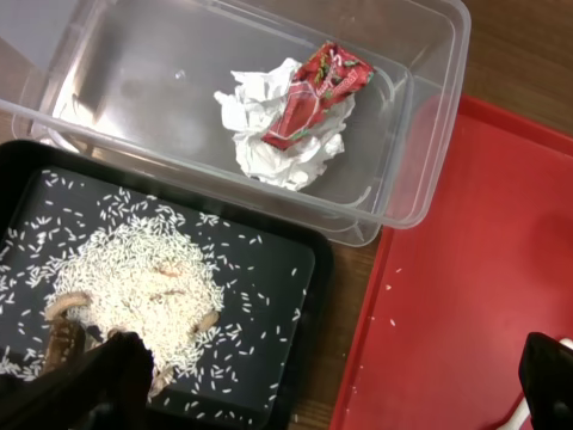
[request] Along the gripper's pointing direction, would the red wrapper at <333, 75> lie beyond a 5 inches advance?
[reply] Yes.
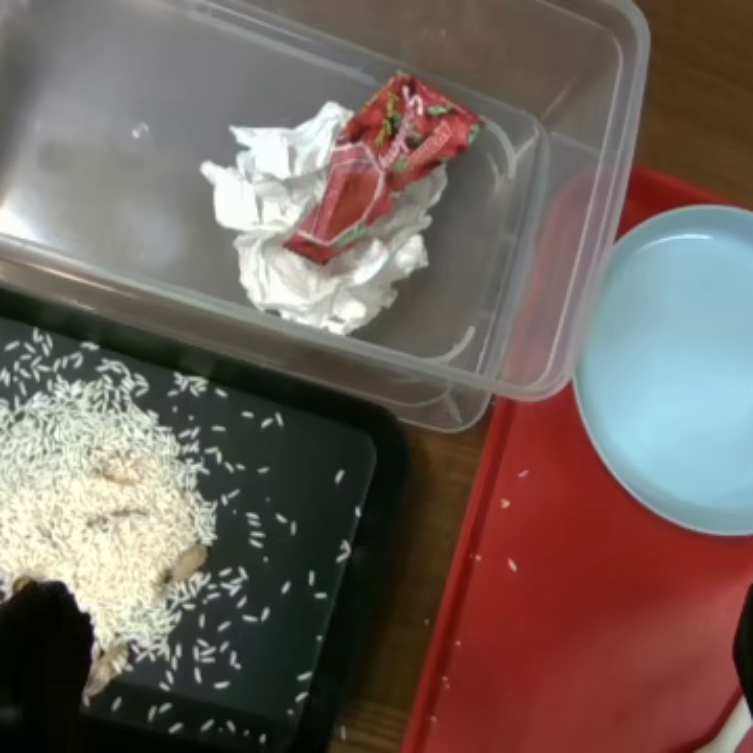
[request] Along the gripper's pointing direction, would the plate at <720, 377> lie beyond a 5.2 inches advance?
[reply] Yes.
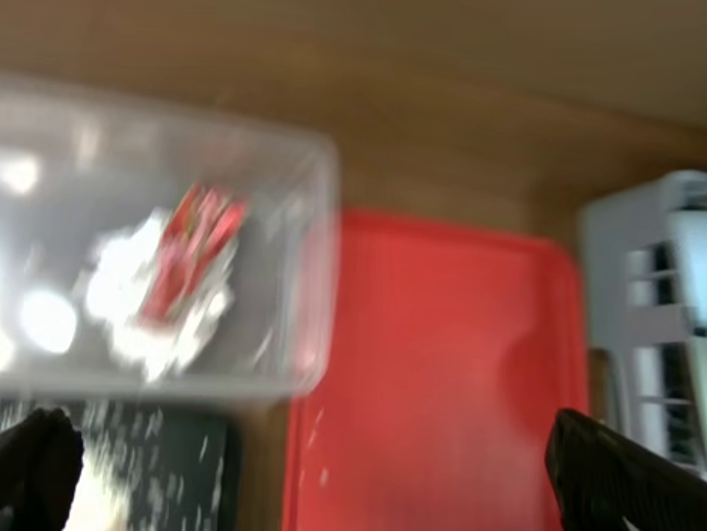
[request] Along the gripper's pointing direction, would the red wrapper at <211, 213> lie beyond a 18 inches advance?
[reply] No.
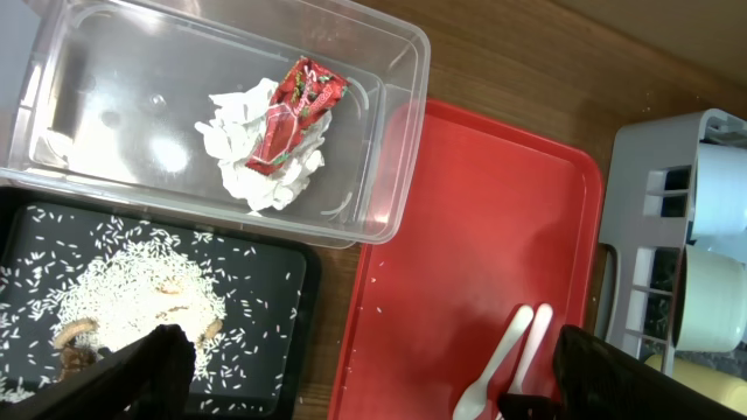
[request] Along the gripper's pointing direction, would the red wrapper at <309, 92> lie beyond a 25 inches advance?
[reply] No.
